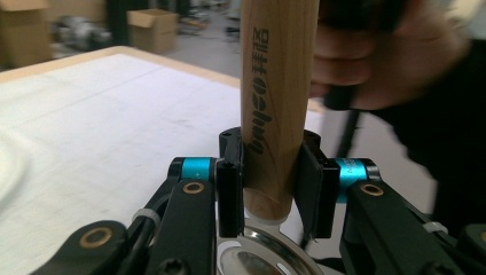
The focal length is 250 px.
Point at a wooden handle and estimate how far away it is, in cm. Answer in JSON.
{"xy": [279, 22], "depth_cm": 7.2}
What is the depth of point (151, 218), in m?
0.066
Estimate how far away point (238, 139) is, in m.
0.095
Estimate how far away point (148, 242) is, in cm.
6.0
